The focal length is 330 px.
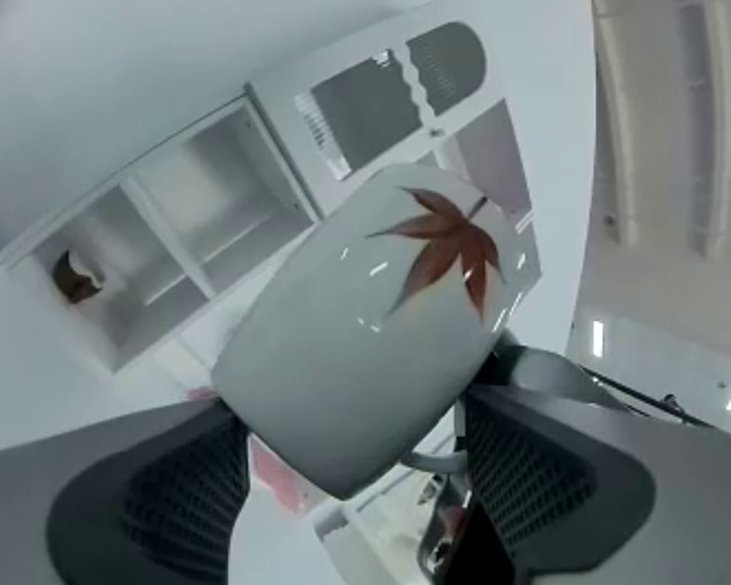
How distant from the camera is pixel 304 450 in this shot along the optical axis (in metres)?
0.08

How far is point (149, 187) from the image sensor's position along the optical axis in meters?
0.64

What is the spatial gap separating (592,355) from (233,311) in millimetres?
7903

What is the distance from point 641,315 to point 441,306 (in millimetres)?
7242

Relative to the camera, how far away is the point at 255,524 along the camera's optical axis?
69.5cm

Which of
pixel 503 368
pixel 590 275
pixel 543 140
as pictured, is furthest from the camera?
pixel 590 275

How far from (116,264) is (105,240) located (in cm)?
6.2

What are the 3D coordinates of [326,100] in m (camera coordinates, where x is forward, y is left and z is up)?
(0.546, 0.071, 0.352)

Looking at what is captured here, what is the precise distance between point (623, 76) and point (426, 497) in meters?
5.10

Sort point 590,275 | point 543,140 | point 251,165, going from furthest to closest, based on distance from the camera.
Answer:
1. point 590,275
2. point 543,140
3. point 251,165

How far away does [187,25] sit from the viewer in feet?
1.78

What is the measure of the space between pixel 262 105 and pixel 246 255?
30.8 cm

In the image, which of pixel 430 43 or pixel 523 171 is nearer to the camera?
pixel 430 43

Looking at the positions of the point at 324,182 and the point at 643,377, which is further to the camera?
the point at 643,377

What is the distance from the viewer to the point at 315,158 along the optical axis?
576mm

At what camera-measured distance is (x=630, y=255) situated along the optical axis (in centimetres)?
483.4

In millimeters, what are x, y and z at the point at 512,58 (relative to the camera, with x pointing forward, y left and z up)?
(1091, -617, 929)

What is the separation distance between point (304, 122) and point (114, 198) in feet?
1.51

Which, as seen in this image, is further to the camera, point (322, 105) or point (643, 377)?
point (643, 377)

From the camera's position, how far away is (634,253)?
4.76 meters

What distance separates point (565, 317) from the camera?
205.4 cm

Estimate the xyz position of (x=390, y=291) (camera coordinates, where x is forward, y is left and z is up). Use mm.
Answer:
(80, -6, 0)

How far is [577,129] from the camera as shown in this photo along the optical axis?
151.4 centimetres
